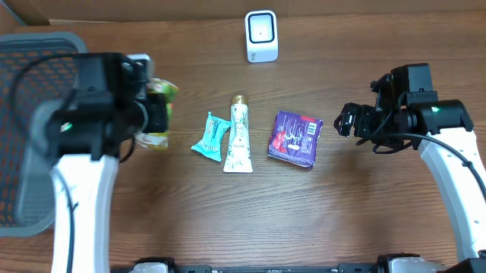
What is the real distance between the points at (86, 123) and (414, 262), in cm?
57.8
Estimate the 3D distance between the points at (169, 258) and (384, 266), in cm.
43.2
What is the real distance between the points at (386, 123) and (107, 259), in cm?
50.2
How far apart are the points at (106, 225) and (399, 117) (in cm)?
45.2
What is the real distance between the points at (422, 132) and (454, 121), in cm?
4.5
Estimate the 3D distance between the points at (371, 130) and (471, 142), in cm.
20.7
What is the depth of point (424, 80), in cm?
56.4
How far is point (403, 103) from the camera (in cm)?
59.5
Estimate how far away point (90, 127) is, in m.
0.417
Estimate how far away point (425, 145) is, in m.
0.500
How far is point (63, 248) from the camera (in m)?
0.389
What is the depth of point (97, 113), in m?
0.423
